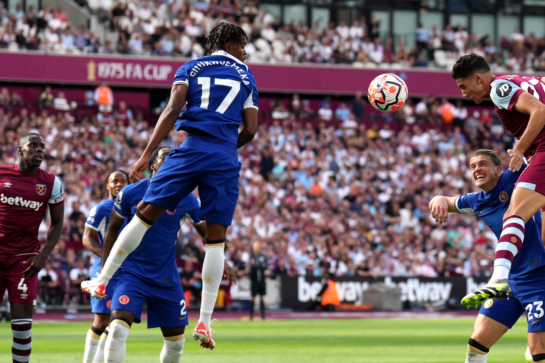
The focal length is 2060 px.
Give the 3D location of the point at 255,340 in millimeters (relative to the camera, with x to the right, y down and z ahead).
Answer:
(-349, 3323, 43017)

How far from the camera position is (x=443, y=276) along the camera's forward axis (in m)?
67.0

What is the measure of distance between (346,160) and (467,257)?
30.4 ft

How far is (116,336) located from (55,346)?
1982 centimetres

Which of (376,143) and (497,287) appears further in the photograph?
(376,143)

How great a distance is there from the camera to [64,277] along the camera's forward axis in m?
58.4

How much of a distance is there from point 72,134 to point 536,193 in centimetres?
5646

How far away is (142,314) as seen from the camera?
64.5 meters

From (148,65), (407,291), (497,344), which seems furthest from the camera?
(148,65)

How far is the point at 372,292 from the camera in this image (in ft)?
213

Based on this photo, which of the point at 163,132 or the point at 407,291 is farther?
the point at 407,291

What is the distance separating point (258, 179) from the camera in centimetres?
7250

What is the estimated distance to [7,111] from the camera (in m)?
72.3

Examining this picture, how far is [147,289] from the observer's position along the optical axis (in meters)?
19.9

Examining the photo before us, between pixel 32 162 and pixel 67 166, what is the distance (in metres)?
47.3

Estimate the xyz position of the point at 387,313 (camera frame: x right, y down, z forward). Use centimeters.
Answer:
(358, 409, 6379)

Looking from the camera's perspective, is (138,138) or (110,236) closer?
(110,236)

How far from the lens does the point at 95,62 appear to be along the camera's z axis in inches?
3092

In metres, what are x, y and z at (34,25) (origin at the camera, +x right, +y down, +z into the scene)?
(-9.10, -5.96, 78.67)

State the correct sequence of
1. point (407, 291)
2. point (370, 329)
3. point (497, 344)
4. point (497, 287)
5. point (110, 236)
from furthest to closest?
point (407, 291) > point (370, 329) > point (497, 344) > point (110, 236) > point (497, 287)

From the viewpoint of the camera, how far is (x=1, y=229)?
20034 millimetres

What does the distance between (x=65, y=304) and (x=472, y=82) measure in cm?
4341

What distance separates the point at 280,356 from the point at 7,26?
44.8 metres
